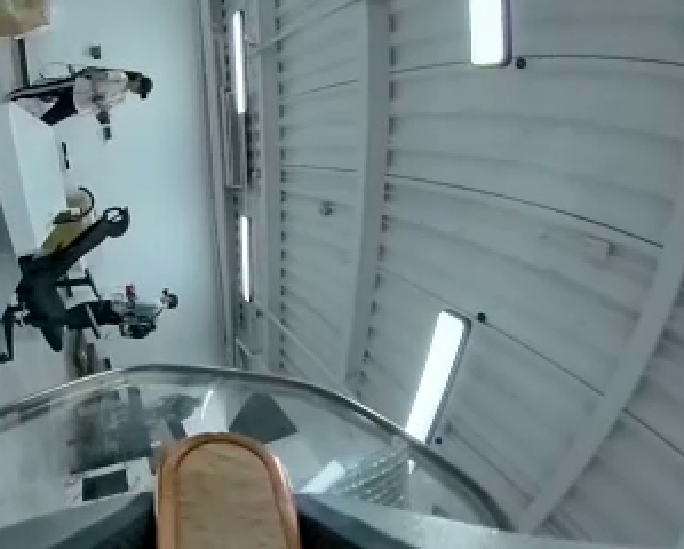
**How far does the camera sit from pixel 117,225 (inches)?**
69.4 in

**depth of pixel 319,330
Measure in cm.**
407.5 cm

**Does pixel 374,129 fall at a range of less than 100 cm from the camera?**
No

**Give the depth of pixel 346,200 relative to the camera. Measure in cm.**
330.3 cm

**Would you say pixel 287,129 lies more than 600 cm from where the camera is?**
No

